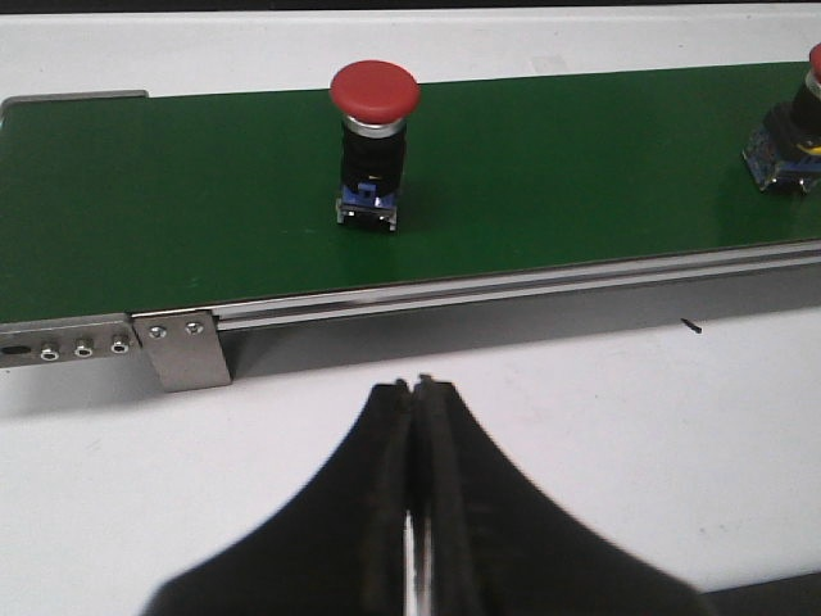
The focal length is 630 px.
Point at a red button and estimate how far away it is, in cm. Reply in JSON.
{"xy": [375, 90], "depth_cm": 26.9}
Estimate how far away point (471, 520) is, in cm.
7.2
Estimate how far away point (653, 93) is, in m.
0.41
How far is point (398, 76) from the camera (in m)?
0.28
